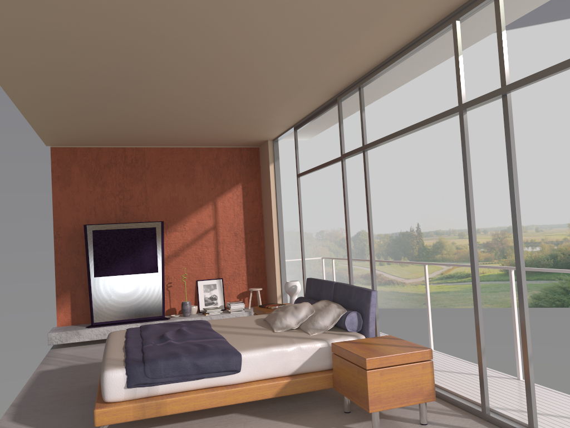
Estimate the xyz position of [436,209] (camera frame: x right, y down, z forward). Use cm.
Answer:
(726, -23, 2371)

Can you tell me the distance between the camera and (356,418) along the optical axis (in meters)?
3.94

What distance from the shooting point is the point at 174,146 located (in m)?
8.56

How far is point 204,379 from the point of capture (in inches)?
154

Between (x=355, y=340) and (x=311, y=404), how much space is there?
714 millimetres

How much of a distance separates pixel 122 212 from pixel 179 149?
4.76ft

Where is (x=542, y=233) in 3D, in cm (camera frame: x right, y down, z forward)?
(1149, 88, 2203)

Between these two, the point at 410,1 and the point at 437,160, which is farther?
the point at 437,160

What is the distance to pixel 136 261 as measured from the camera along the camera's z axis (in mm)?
7846

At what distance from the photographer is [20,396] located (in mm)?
5082

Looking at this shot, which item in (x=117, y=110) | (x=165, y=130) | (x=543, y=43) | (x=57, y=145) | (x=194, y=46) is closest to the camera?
(x=194, y=46)

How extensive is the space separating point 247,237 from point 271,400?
4609mm

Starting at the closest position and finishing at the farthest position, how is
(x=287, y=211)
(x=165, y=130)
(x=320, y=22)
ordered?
(x=320, y=22) → (x=165, y=130) → (x=287, y=211)

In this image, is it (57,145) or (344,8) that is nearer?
(344,8)

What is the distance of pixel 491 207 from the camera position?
22821 mm

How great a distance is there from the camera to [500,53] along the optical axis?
3486mm

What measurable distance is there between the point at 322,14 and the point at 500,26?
1.29 metres

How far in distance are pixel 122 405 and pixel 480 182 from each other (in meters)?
22.1

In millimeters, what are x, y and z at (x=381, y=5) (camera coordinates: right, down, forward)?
(724, -1559, 3702)

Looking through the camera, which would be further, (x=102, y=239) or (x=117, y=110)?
(x=102, y=239)

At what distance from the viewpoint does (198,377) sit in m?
3.86

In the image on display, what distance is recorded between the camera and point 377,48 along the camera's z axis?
14.9 ft

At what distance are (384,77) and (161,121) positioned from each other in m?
3.11
